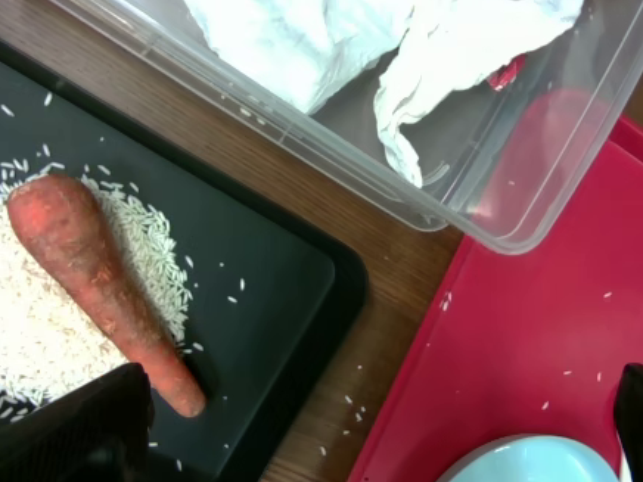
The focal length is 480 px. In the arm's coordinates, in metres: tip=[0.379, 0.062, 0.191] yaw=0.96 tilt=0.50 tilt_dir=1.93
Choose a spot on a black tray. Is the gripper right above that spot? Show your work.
Black tray: at (270, 336)
Going straight down, the gripper lands at: (286, 259)
Offset right in the image ~ -0.009 m
Offset up in the image ~ -0.047 m
Image right, in the arm's axes = (cos(yaw), sin(yaw)) = (cos(0.96), sin(0.96)) = (0.574, 0.819)
Image up, in the arm's axes = (-sin(yaw), cos(yaw)) = (-0.819, 0.574)
Move = offset right * image right + offset up * image up = -0.009 * (0.574, 0.819) + (-0.047) * (-0.819, 0.574) = (0.033, -0.034) m
Goal = tip + move = (0.379, 0.062) + (0.033, -0.034) = (0.412, 0.028) m
Length of the move = sqrt(0.033**2 + (-0.034)**2) = 0.047 m
Lined up (within 0.02 m)? 0.047 >= 0.02, so no
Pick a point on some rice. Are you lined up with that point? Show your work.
Rice: at (30, 345)
Going straight down, the gripper lands at: (286, 259)
Offset right in the image ~ -0.132 m
Offset up in the image ~ -0.042 m
Image right, in the arm's axes = (cos(yaw), sin(yaw)) = (cos(0.96), sin(0.96)) = (0.574, 0.819)
Image up, in the arm's axes = (-sin(yaw), cos(yaw)) = (-0.819, 0.574)
Move = offset right * image right + offset up * image up = -0.132 * (0.574, 0.819) + (-0.042) * (-0.819, 0.574) = (-0.041, -0.132) m
Goal = tip + move = (0.379, 0.062) + (-0.041, -0.132) = (0.338, -0.070) m
Length of the move = sqrt((-0.041)**2 + (-0.132)**2) = 0.138 m
Lined up (within 0.02 m)? 0.138 >= 0.02, so no
